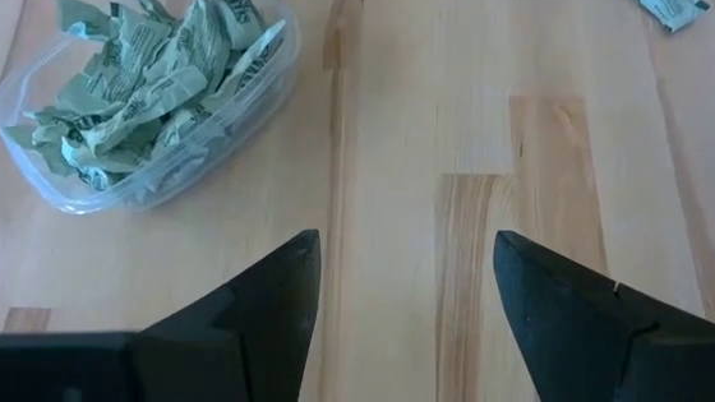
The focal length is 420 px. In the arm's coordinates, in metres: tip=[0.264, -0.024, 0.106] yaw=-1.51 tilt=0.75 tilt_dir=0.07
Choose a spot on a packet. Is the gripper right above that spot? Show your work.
Packet: pixel (676, 5)
Spot straight below the gripper: (395, 296)
Gap right in the picture ≈ 0.172 m
Gap up in the picture ≈ 0.164 m
Picture right, in the arm's axes = (cos(yaw), sin(yaw)) = (cos(-1.51), sin(-1.51)) = (0.061, -0.998)
Picture up, in the arm's axes = (-sin(yaw), cos(yaw)) = (0.998, 0.061)
Move = gap right * picture right + gap up * picture up = 0.172 * (0.061, -0.998) + 0.164 * (0.998, 0.061) = (0.174, -0.162) m
New position = tip + move = (0.264, -0.024) + (0.174, -0.162) = (0.438, -0.186) m
Distance to move = sqrt(0.174^2 + (-0.162)^2) = 0.238 m
Lined up (within 0.02 m)? 0.238 >= 0.02, so no
